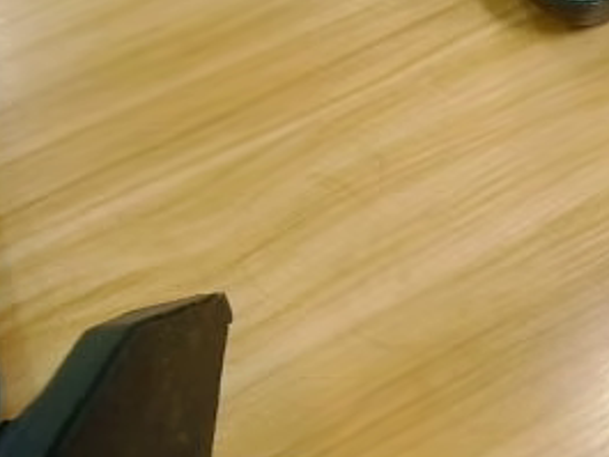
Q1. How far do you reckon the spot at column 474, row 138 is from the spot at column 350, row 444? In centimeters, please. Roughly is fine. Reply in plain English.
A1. Around 15 cm.

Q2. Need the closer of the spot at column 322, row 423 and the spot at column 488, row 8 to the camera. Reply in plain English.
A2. The spot at column 322, row 423.

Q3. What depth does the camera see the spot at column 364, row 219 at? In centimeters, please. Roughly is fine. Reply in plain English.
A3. 30 cm from the camera.

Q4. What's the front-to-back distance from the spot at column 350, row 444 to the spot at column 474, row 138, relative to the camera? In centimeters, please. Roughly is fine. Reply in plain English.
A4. by 4 cm

